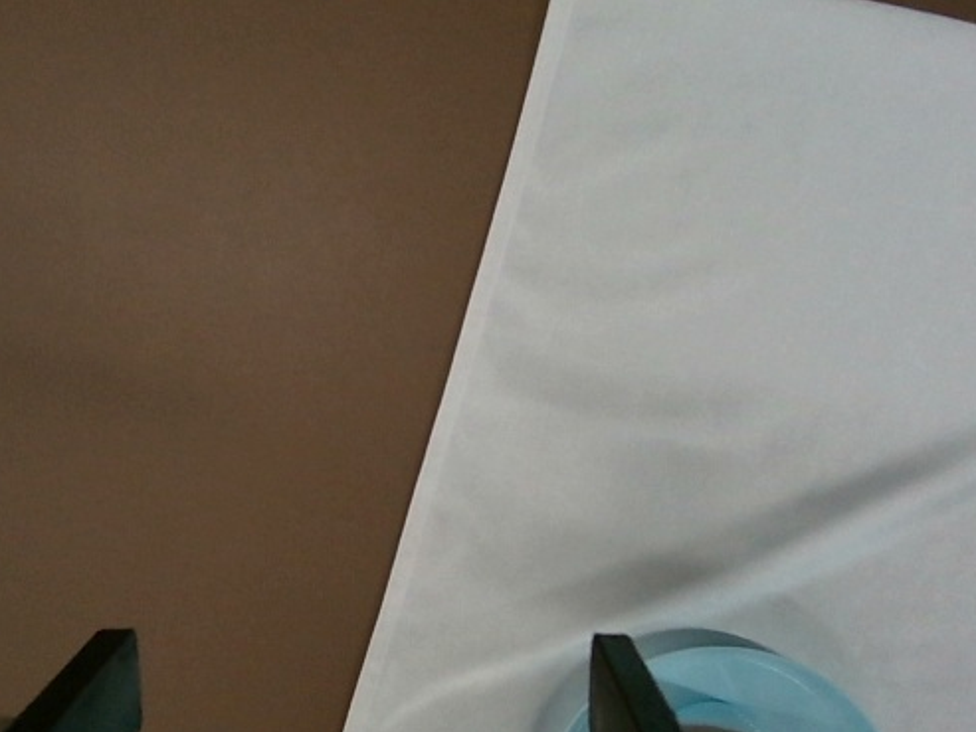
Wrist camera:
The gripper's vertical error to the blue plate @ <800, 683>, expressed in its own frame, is 4.8 in down.
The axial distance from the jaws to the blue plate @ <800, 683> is 9.4 in.
